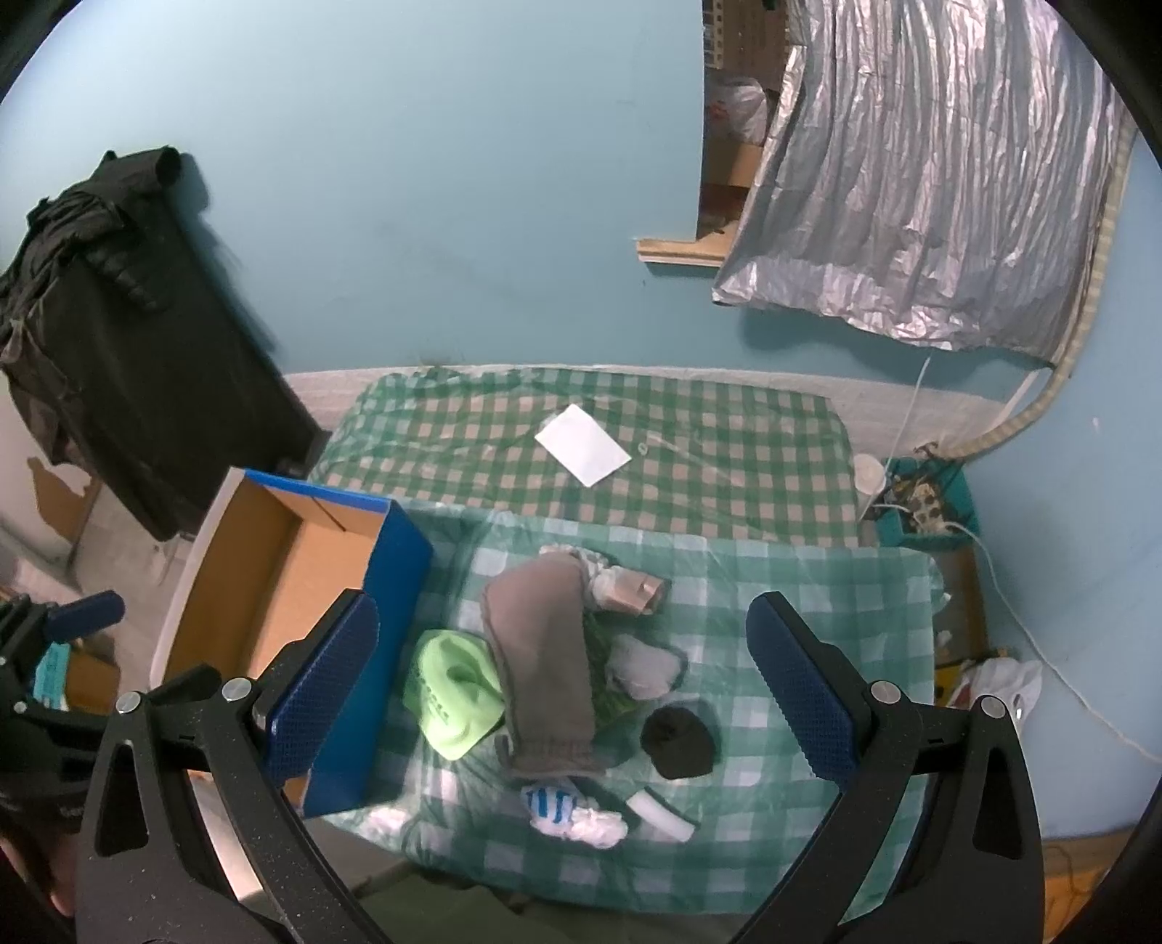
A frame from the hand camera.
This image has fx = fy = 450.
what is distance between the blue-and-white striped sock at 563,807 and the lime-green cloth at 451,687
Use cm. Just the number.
14.4

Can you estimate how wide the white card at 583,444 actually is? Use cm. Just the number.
11.6

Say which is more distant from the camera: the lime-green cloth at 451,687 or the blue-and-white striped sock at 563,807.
lime-green cloth

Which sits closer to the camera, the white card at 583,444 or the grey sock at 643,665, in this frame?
grey sock

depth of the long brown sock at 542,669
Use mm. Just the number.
344

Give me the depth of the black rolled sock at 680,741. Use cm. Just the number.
30.5

